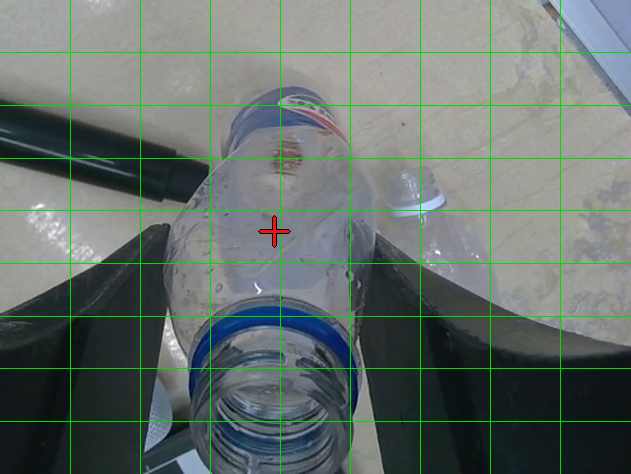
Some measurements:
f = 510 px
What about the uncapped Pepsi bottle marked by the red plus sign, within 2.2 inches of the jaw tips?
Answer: Yes
